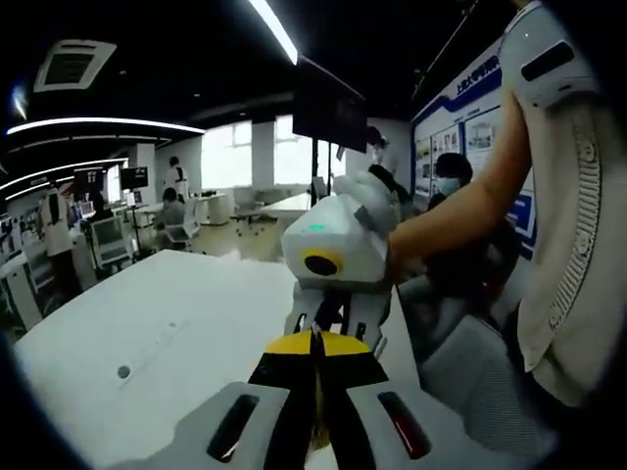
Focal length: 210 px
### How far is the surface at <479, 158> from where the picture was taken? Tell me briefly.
1.536 meters.

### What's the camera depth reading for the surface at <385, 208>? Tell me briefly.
It's roughly 0.131 meters from the lens.

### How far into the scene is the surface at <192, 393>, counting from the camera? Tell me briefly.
I'd say 0.248 meters.

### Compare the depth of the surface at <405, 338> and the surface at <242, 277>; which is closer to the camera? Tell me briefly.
The surface at <405, 338>, I think.

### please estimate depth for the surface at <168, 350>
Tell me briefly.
About 0.337 meters from the camera.

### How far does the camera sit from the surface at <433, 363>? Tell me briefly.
I'd estimate 0.296 meters.

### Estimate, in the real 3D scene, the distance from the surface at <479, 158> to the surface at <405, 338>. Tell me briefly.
Roughly 2.107 meters in a straight line.

